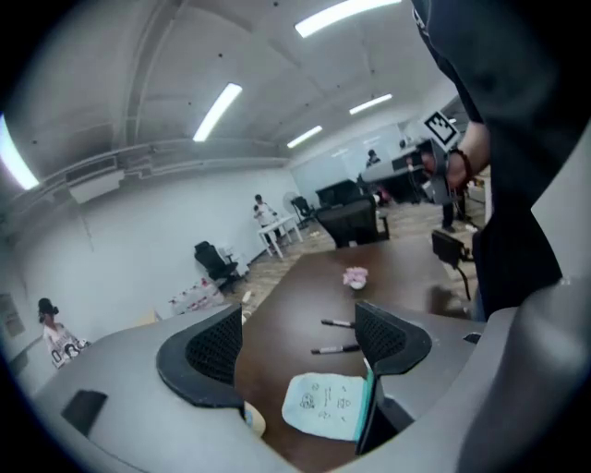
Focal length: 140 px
Give me the depth of pixel 428,277. No need to be exact. 0.4 m.
Figure out whether pixel 190,217 or pixel 213,222 is nearer the camera. Pixel 190,217.
Find the distance between pixel 382,263 and the camera. No need to be exact. 0.6 m.
Along the viewing direction, how far away is pixel 213,154? No need to be exact. 3.0 m.
